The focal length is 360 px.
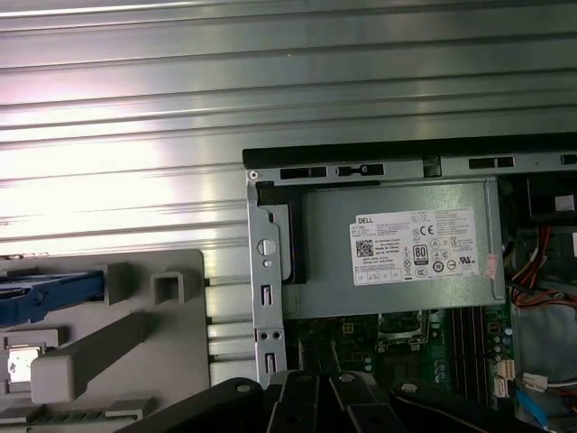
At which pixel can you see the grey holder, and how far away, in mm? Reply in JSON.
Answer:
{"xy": [180, 343], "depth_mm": 363}

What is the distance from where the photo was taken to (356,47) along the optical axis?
382 mm

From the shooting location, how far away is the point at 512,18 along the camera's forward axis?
0.385 m

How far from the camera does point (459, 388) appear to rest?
351mm

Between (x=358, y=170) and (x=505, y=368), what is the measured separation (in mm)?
280

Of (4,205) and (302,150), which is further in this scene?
(4,205)

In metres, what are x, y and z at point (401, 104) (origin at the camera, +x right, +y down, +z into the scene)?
(0.121, -0.125, 0.380)

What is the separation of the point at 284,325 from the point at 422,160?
12.6 centimetres

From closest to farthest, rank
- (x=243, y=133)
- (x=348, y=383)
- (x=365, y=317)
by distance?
(x=348, y=383) → (x=365, y=317) → (x=243, y=133)

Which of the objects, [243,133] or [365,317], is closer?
[365,317]

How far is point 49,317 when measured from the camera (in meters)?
0.359

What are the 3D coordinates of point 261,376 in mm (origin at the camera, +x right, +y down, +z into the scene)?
(-15, 86, 196)

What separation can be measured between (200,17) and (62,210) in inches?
9.96

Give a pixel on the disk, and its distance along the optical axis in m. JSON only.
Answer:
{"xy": [46, 290], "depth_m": 0.251}

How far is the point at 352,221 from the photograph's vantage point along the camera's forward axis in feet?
0.711

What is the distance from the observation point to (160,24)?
380 millimetres

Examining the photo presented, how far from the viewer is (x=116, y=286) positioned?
34.0 cm

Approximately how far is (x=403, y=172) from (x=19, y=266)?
377 mm

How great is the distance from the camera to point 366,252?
8.52 inches
